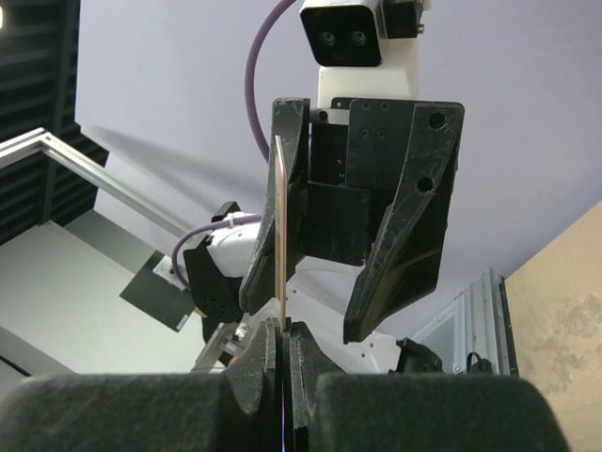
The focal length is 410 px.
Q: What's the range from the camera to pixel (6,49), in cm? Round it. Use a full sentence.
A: Pixel (6,49) has a depth from the camera of 221 cm.
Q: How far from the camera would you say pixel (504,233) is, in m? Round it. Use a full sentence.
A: From where the picture was taken, pixel (504,233) is about 0.70 m away.
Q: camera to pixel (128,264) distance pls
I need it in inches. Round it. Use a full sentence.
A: The range from the camera to pixel (128,264) is 133 in.
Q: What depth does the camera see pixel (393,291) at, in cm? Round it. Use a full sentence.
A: Relative to the camera, pixel (393,291) sits at a depth of 20 cm.
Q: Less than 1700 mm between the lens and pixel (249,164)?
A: Yes.
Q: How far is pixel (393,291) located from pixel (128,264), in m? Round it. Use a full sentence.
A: Pixel (128,264) lies at a distance from pixel (393,291) of about 3.53 m.
